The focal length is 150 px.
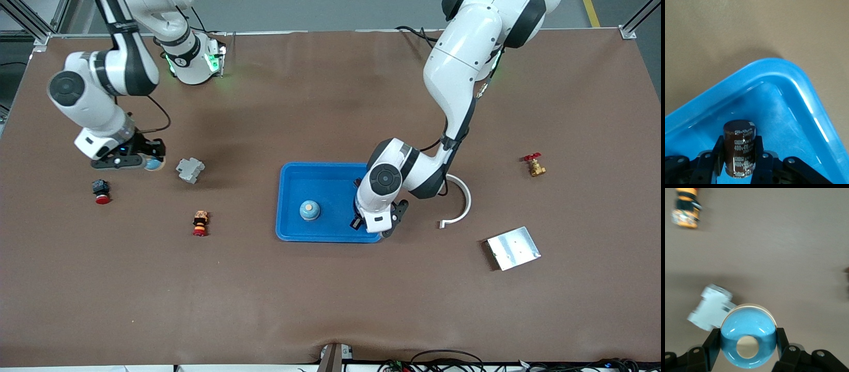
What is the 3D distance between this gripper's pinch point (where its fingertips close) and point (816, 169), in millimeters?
94

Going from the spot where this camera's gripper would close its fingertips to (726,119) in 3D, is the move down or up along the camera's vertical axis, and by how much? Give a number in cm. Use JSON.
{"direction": "up", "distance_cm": 3.5}

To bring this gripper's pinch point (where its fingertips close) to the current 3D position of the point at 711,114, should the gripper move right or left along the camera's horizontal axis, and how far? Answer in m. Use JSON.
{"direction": "left", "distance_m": 0.029}

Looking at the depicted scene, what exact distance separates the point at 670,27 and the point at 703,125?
10.1 cm

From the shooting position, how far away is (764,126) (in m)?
0.160

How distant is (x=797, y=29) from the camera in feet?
0.467

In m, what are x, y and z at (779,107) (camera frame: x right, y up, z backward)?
(0.023, -0.017, -0.156)

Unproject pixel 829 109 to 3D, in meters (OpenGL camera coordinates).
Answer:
(0.078, -0.019, -0.163)

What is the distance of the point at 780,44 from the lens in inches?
5.69

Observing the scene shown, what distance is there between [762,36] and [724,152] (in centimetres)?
11.5

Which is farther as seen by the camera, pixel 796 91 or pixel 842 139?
pixel 842 139

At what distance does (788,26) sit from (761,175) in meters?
0.126

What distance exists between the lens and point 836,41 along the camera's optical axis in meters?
0.148

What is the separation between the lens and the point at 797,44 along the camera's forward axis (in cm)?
14.6

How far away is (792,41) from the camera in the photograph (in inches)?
5.69

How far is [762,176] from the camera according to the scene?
0.286 feet

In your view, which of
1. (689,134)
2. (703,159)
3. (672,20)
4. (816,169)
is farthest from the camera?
(816,169)

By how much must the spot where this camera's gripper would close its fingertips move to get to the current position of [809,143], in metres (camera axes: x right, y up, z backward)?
(0.077, 0.006, -0.005)

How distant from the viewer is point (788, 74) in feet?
0.388

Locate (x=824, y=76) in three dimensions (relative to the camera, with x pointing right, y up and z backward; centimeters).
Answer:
(6.8, 1.5, -15.5)

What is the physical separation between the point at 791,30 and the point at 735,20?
2.10 inches

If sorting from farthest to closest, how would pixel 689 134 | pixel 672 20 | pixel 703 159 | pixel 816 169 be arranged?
pixel 816 169
pixel 689 134
pixel 672 20
pixel 703 159

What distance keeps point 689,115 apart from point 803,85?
0.097 meters

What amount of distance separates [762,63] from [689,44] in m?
0.077

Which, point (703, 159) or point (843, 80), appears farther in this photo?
point (843, 80)

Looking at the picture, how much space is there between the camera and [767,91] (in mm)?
151

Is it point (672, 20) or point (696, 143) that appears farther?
point (696, 143)
